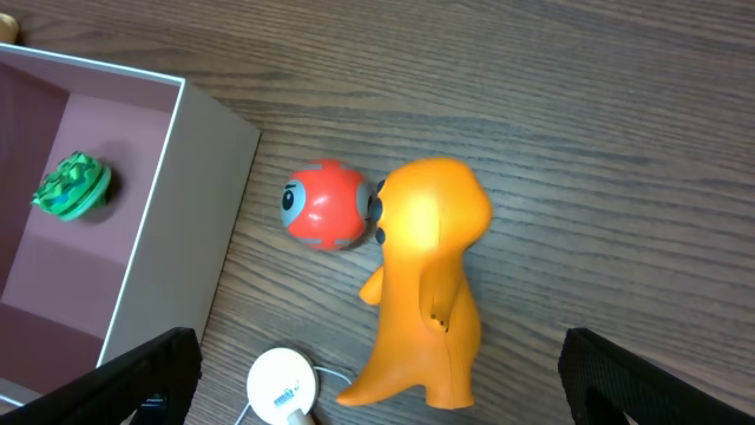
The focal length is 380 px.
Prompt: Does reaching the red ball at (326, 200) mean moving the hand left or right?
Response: Looks like left.

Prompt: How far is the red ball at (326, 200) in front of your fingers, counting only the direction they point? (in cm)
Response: Something like 13.6 cm.

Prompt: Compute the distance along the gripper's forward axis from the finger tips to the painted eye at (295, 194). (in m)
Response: Still 0.139 m.

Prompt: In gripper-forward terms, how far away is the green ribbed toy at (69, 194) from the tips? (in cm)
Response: 18.1 cm forward.

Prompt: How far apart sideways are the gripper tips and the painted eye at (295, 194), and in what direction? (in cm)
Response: It's 4.8 cm left.

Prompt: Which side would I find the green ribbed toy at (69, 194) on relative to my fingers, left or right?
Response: Left, that's it.

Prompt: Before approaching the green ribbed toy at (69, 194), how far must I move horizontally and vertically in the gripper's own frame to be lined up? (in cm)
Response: Move 22.2 cm left and 3.2 cm down.

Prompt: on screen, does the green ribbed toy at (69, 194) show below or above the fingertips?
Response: In the frame, the green ribbed toy at (69, 194) is above the fingertips.

